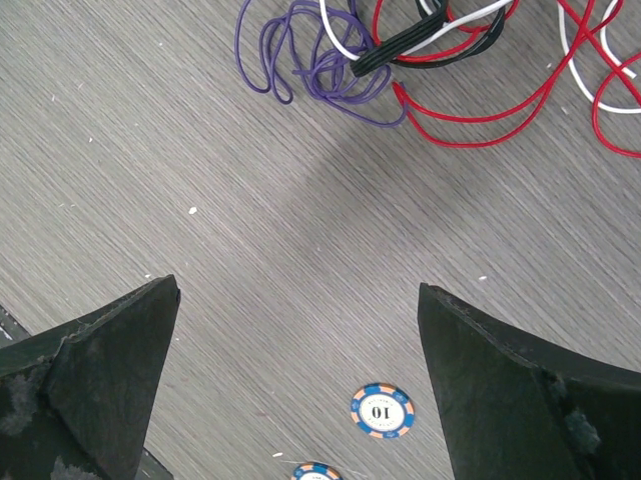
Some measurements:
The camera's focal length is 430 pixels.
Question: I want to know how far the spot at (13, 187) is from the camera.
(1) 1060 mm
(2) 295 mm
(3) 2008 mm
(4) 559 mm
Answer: 2

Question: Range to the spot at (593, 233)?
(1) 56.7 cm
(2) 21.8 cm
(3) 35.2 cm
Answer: 2

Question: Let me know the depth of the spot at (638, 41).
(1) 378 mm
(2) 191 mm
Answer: 2

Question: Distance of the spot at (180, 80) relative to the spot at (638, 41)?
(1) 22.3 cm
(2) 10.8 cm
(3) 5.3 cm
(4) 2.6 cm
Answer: 1

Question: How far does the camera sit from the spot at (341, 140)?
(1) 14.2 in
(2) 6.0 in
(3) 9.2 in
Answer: 3

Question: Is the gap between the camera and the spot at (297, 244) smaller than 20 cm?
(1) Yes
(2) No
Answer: 2

